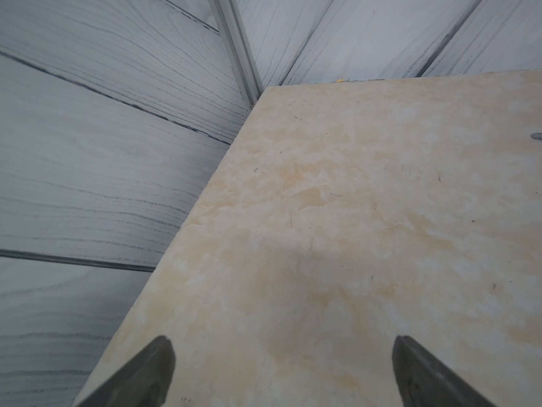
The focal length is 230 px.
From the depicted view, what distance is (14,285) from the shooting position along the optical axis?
187 millimetres

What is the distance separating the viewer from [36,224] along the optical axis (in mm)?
200

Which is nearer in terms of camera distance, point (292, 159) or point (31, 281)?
point (31, 281)

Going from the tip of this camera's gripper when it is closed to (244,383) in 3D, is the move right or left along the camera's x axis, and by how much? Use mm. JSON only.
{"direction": "left", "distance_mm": 23}

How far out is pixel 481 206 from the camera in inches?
7.78

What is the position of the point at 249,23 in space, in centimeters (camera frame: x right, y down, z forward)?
(-3.0, -24.0, 33.9)

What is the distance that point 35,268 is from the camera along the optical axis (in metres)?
0.198

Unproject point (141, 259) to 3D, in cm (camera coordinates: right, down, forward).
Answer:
(-15.9, 6.6, 28.1)

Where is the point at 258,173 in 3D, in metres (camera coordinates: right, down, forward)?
(-0.015, -0.036, 0.301)

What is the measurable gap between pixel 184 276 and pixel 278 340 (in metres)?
0.118

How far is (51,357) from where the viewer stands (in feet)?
0.679

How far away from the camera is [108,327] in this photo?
24.5 cm

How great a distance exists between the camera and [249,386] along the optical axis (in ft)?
0.542

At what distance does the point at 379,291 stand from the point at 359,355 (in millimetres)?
48

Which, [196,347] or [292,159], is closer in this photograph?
[196,347]

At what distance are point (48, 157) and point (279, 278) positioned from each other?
8.94 inches

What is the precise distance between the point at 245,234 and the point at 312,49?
27.3cm

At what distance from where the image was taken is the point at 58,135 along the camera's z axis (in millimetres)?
212

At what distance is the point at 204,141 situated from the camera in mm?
370

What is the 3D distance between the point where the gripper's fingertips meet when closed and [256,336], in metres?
0.105

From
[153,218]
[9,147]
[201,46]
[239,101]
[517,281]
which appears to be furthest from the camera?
[239,101]

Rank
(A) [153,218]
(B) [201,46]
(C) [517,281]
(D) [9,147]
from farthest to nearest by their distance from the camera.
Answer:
(B) [201,46] → (A) [153,218] → (D) [9,147] → (C) [517,281]

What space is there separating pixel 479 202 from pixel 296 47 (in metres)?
0.297

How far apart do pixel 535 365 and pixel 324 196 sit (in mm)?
187

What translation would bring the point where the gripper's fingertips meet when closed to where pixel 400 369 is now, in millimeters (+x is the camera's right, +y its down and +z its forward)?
(47, 4, -10)

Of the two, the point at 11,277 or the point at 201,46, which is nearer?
the point at 11,277

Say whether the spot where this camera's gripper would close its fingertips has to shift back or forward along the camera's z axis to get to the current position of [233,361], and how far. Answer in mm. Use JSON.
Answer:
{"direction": "forward", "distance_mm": 86}
